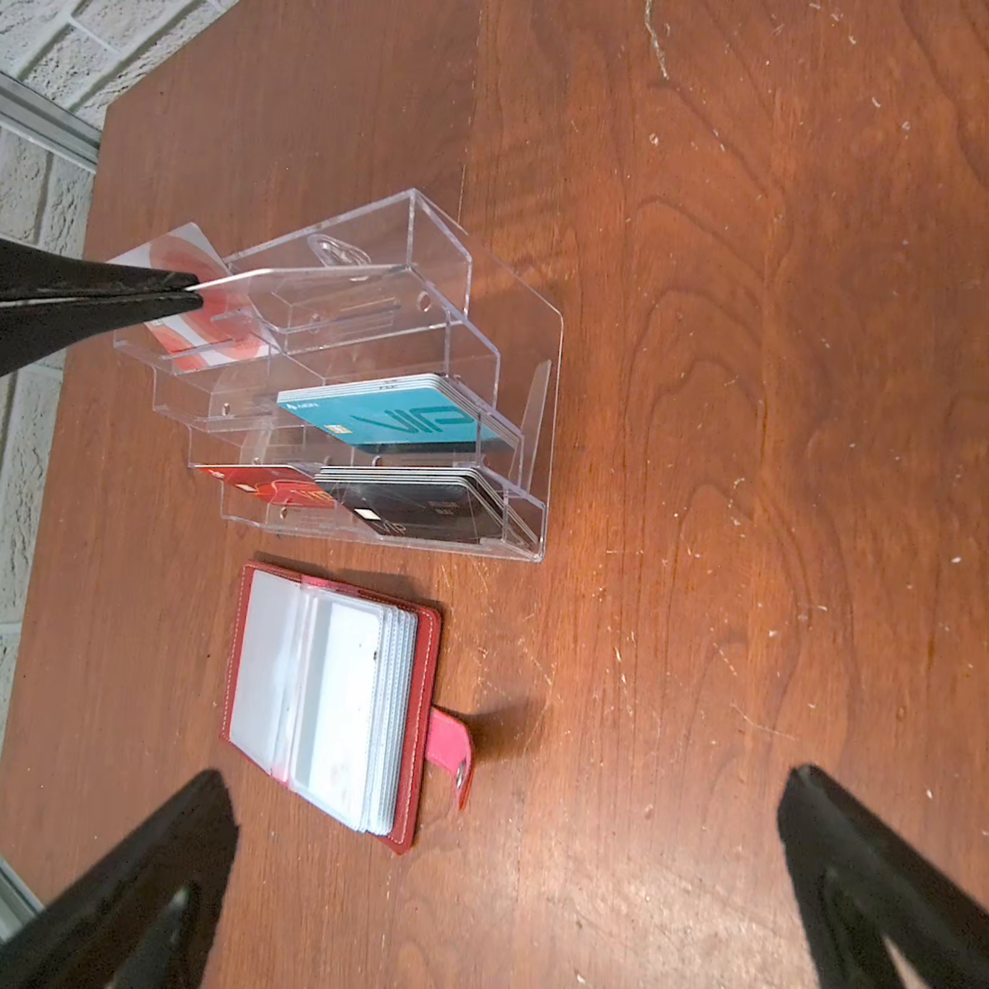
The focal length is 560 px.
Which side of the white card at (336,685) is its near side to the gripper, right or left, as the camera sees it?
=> Right.
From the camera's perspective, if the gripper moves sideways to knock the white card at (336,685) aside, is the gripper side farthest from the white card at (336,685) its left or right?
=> Right.
